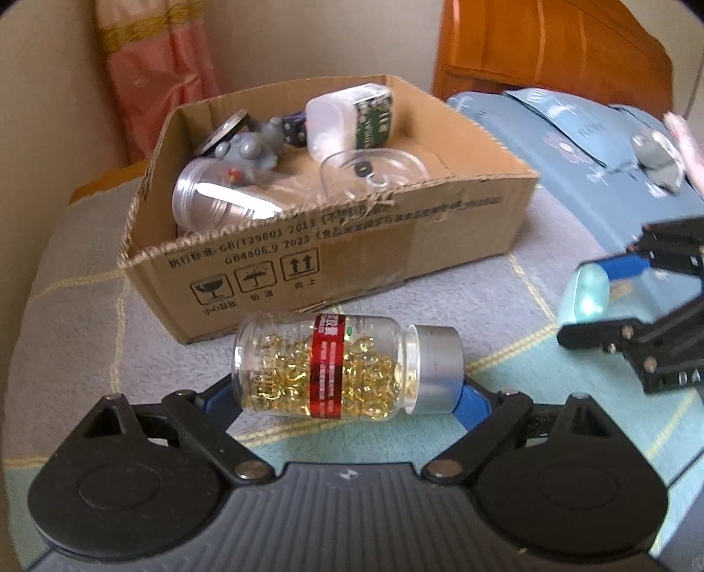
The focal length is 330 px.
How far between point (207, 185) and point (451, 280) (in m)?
0.18

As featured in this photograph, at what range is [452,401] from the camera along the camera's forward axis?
11.8cm

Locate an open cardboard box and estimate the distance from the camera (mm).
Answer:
(352,247), 171 mm

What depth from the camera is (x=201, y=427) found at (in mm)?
74

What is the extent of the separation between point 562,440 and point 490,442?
0.02 m

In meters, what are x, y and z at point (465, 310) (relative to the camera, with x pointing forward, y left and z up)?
(0.209, -0.078, -0.010)

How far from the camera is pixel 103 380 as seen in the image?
165 millimetres

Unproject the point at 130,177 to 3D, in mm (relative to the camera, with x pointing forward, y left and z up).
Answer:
(303, 253, 136)

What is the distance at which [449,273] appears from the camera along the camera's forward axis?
8.95 inches

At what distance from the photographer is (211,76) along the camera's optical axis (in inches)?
23.55

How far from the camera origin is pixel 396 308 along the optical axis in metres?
0.21

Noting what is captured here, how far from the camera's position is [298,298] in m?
0.19

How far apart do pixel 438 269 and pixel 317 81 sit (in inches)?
9.78

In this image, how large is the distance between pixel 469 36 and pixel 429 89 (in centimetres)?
31.0

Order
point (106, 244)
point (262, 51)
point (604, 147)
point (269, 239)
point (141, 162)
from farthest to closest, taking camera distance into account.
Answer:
1. point (262, 51)
2. point (604, 147)
3. point (141, 162)
4. point (106, 244)
5. point (269, 239)

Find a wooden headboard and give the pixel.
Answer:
(550,44)

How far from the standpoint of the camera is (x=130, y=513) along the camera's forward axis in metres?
0.04

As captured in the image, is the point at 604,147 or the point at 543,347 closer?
the point at 543,347

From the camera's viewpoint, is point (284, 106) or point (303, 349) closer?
point (303, 349)
